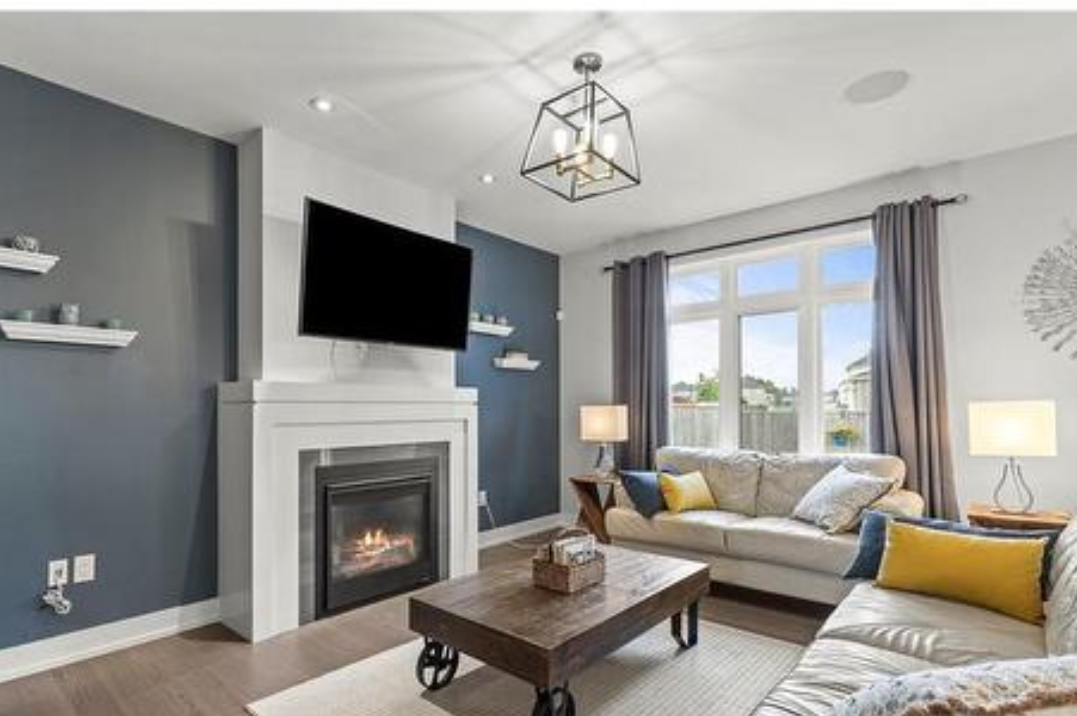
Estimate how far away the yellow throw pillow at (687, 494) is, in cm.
377.1
